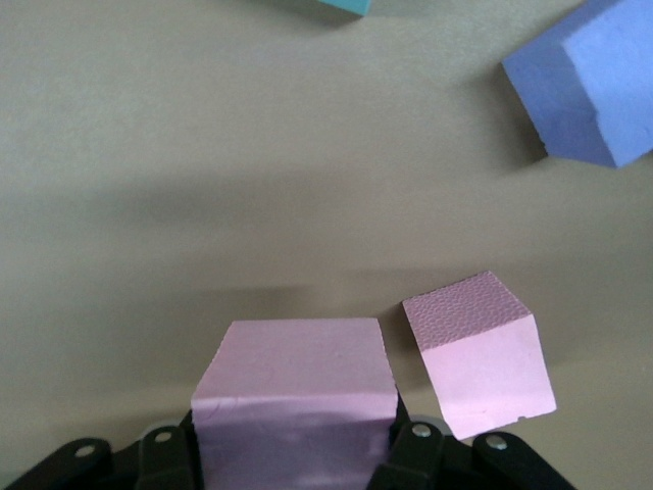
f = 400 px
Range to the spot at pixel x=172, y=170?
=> 23.5 centimetres.
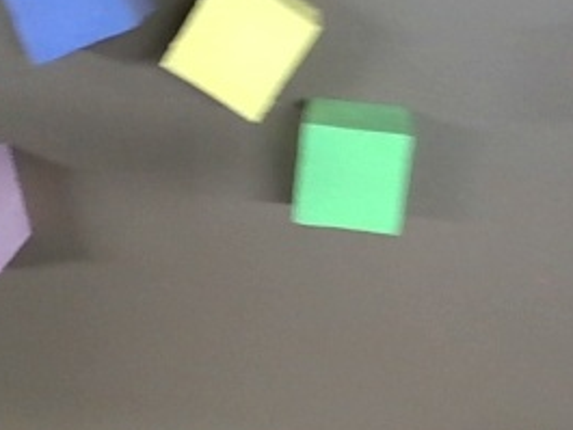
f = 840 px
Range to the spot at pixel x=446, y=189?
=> 52.7 centimetres.
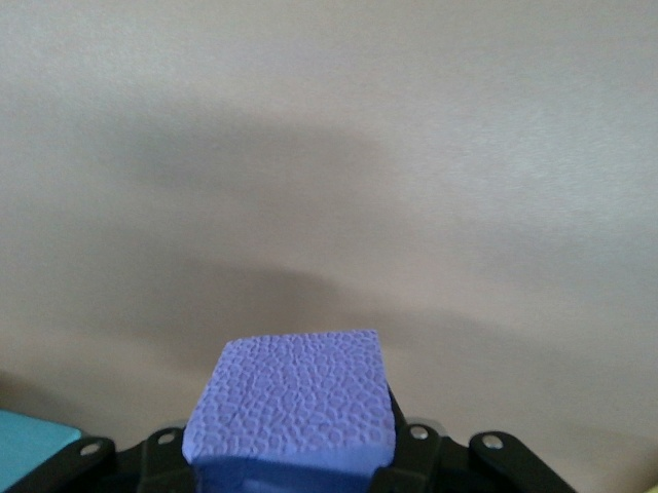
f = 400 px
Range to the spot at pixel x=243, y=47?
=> 20.1 centimetres.
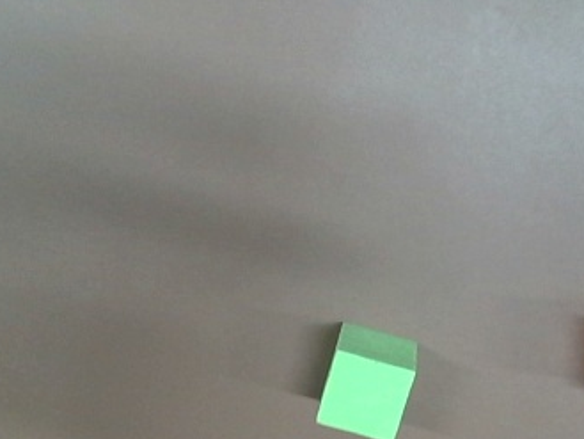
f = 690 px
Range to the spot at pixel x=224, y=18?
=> 50.4 centimetres.
